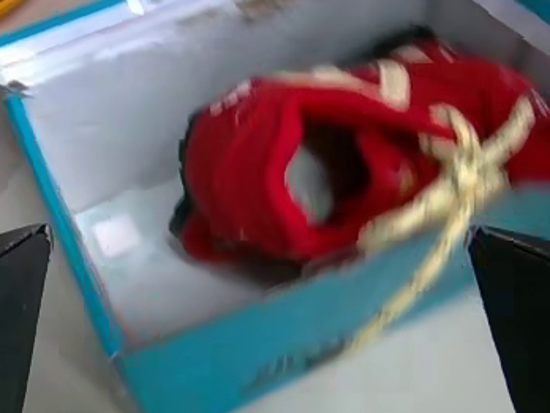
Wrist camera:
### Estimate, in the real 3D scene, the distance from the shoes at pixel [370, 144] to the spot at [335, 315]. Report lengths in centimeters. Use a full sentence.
As the crow flies, the shoes at pixel [370, 144] to the spot at [335, 315] is 6.7 cm.

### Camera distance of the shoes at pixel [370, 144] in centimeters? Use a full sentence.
The shoes at pixel [370, 144] sits 23.9 cm from the camera.

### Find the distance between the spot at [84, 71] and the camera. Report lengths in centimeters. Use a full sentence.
Relative to the camera, the spot at [84, 71] sits at a depth of 24.4 cm.

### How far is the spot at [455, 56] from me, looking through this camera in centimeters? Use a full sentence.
Looking through the camera, the spot at [455, 56] is about 29.2 cm away.

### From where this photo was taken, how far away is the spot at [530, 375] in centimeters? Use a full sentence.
The spot at [530, 375] appears at a camera distance of 8.8 cm.

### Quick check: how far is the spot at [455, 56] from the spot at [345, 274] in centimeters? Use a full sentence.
The direct distance between the spot at [455, 56] and the spot at [345, 274] works out to 14.5 cm.

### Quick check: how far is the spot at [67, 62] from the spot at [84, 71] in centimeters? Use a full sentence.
The 3D distance between the spot at [67, 62] and the spot at [84, 71] comes to 0.8 cm.

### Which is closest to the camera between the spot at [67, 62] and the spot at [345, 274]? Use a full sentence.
In this photo, of the spot at [67, 62] and the spot at [345, 274], the one closer to the camera is the spot at [345, 274].

